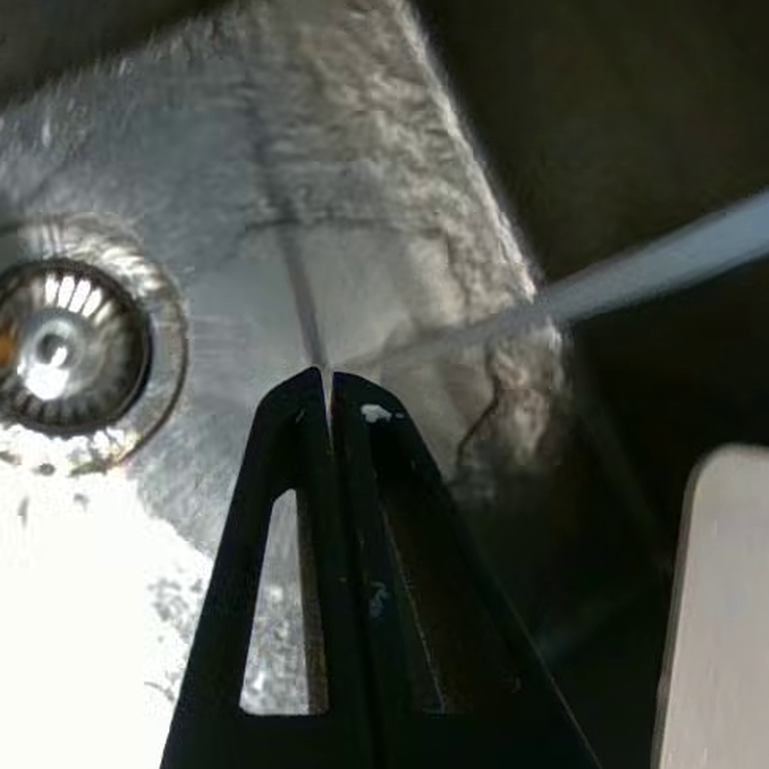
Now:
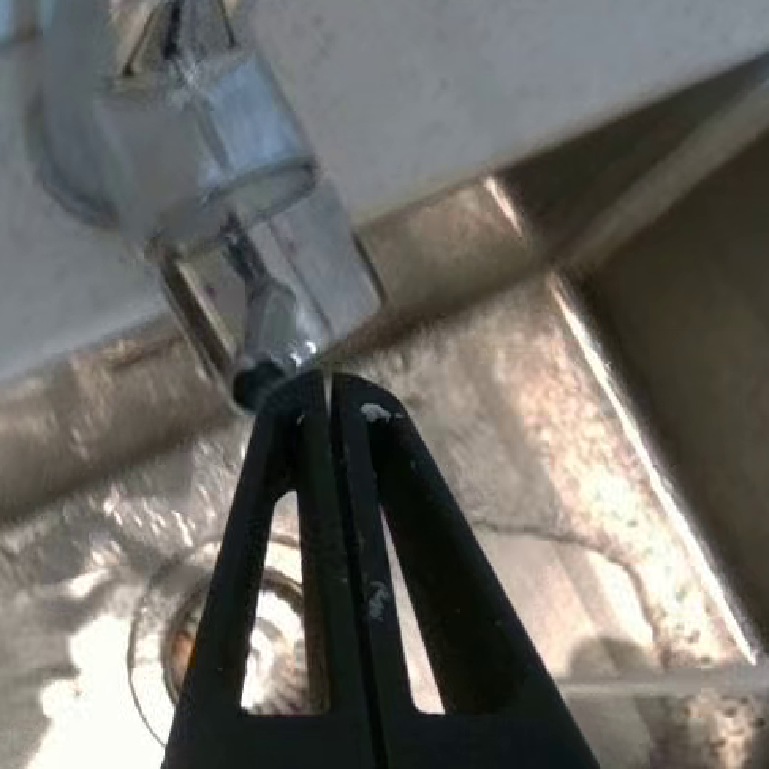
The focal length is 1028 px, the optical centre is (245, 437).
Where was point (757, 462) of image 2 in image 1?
[568, 134]
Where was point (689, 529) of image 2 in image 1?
[501, 213]
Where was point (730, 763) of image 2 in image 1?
[531, 438]
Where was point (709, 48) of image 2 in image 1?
out of view
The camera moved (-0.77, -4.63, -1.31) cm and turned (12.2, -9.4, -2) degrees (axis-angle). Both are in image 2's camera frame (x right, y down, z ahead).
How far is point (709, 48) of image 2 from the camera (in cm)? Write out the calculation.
In image 1: out of view, so can't triangulate
Depth ≈ 33.4 cm
